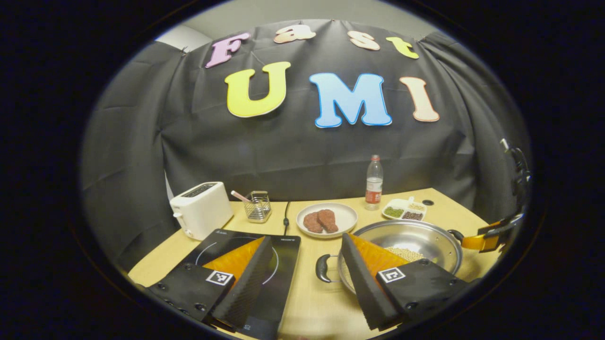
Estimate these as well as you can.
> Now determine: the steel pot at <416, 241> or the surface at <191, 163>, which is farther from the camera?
The surface at <191, 163>.
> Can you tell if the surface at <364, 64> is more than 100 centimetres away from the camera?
No.
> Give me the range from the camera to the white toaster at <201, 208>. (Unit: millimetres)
405 millimetres.
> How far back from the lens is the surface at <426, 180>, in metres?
0.592 metres.
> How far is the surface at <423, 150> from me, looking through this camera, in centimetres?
56.3 centimetres.
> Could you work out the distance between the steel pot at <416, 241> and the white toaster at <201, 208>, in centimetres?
63.8 centimetres.
